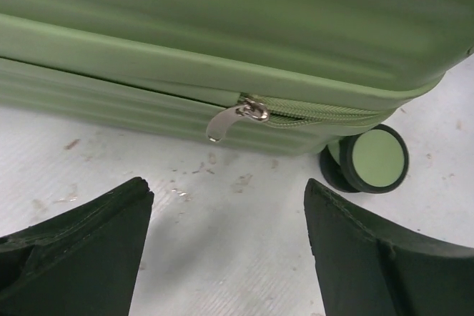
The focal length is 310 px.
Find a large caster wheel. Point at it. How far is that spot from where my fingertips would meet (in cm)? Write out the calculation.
Where the fingertips would meet: at (224, 183), depth ≈ 14.9 cm
Large caster wheel: at (364, 161), depth ≈ 23.6 cm
Forward = object depth - fingertip depth = 23.6 - 14.9 = 8.7 cm
Right of the fingertips ≈ 10.4 cm
Down from the fingertips ≈ -0.7 cm
Distance = √(forward² + right² + down²) = √(8.7² + 10.4² + (-0.7)²) = 13.6 cm
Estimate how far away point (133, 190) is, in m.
0.126
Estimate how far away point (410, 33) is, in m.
0.109
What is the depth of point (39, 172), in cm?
23.5
